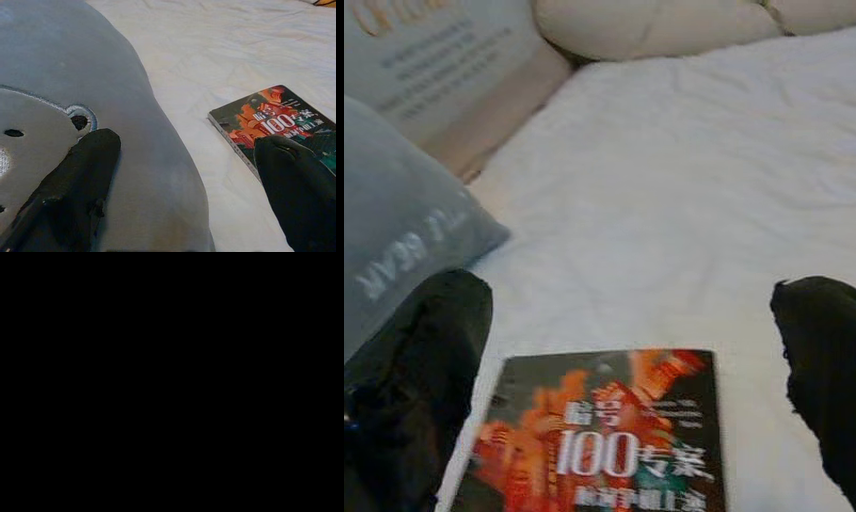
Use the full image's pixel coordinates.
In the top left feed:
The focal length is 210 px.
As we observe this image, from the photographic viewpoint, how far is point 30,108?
0.299 ft

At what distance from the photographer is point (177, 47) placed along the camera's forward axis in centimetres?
55.7

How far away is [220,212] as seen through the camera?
257mm

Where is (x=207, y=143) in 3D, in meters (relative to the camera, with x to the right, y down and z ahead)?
(0.056, 0.024, 0.328)

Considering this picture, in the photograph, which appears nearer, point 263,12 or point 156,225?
point 156,225

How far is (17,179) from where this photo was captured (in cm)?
7.5

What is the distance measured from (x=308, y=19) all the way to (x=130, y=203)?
0.769m

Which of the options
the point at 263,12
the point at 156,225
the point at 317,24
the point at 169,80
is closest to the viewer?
the point at 156,225

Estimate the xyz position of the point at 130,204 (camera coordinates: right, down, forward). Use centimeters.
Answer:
(-1.8, 3.5, 10.0)

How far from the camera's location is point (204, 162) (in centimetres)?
30.5

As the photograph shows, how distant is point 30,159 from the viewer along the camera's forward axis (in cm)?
7.8

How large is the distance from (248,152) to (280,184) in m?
0.220

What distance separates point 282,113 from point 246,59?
8.23 inches

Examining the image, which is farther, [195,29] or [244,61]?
[195,29]

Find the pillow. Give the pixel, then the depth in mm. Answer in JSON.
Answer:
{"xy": [53, 78], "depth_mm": 111}

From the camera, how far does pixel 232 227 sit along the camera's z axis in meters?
0.246

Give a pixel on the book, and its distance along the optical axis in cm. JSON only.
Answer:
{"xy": [273, 123], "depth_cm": 32.0}

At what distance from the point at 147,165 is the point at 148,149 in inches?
0.45

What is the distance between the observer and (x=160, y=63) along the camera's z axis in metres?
0.502
